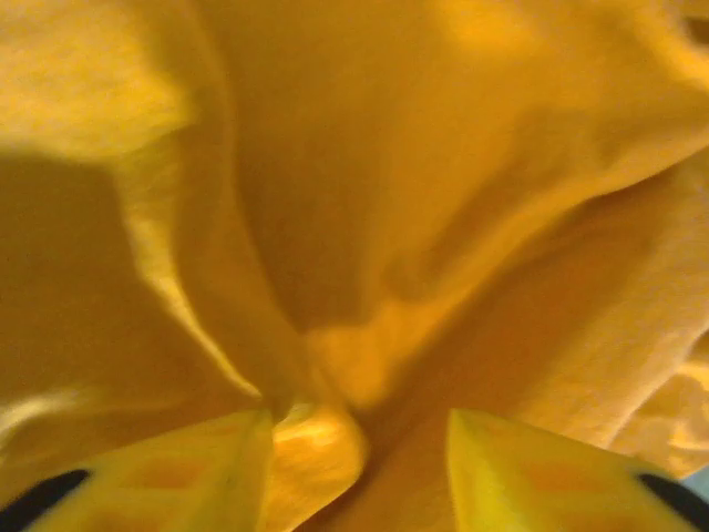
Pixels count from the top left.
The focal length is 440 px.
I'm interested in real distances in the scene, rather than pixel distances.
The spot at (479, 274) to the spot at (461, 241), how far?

About 0.013 metres

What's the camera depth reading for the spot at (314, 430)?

About 0.106 metres

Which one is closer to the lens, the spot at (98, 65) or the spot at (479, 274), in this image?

The spot at (98, 65)

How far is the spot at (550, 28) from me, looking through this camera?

About 0.115 metres

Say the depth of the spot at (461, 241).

About 0.123 metres

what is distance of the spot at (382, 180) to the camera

About 0.109 metres

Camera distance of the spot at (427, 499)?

About 0.111 metres

